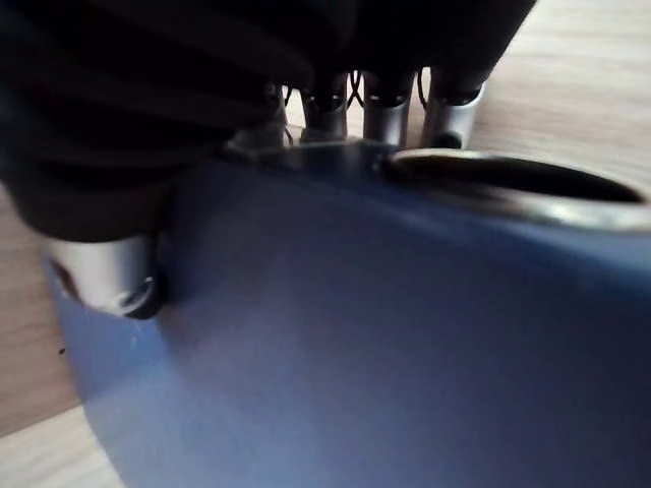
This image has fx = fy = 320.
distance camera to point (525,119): 19.4 centimetres
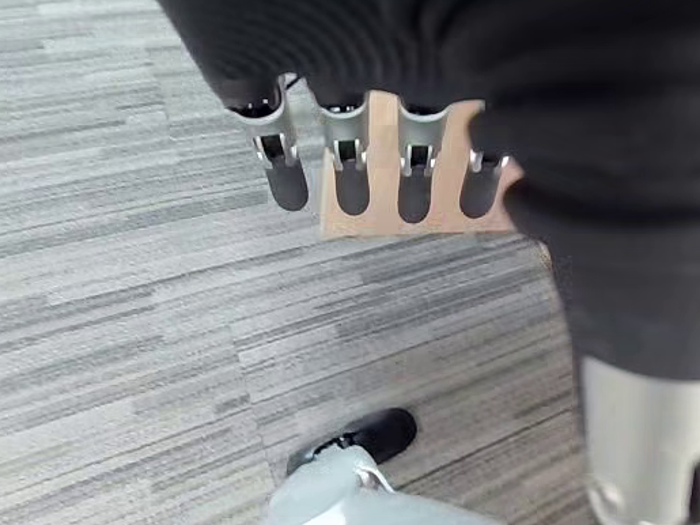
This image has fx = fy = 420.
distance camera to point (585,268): 6.0 centimetres
